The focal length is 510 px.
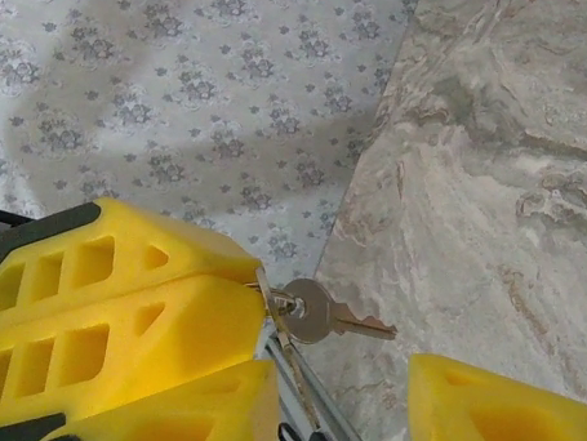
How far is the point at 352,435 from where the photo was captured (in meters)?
0.531

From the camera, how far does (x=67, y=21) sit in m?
0.598

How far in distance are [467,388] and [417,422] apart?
0.048 feet

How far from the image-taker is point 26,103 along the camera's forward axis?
60.6 centimetres

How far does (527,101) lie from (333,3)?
0.364 metres

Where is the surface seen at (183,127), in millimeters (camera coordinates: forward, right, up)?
(670, -143, 123)

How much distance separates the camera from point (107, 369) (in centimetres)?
9.3

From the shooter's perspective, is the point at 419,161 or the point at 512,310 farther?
the point at 419,161

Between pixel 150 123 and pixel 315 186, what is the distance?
0.248 meters

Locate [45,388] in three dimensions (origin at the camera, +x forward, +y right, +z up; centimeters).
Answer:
(9.8, -4.5, -3.1)

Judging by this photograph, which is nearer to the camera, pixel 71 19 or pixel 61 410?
pixel 61 410

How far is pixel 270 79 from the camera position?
69.1 cm

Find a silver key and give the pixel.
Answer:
(320,315)

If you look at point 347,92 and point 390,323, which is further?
point 347,92

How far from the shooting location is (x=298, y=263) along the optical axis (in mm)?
775

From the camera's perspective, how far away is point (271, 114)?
2.311 feet

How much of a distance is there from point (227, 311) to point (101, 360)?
28mm

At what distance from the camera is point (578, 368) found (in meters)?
0.329
